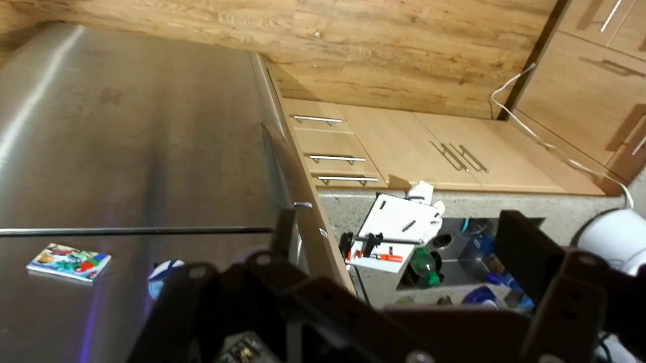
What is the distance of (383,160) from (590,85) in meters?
0.99

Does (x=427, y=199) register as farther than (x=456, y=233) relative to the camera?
No

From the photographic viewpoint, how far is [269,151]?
2.730 feet

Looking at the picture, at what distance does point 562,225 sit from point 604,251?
0.18 metres

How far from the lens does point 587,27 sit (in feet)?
5.10

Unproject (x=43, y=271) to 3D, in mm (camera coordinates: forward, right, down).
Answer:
(486, -371, 118)

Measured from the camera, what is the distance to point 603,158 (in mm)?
1499

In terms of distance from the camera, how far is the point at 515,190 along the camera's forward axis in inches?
52.44

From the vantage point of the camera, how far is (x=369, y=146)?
1.36 meters

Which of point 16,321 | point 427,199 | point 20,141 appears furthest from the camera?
point 427,199

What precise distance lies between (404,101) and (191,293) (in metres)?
1.76

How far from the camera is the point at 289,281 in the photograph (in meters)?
0.10

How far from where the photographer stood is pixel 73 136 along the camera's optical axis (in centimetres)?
73.9

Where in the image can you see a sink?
(429,287)

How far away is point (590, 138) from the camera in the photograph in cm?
154.7

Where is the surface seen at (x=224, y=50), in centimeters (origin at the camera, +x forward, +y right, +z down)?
(138.9, -38.1, -49.7)

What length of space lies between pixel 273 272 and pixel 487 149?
1639 mm

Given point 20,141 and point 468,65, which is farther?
point 468,65
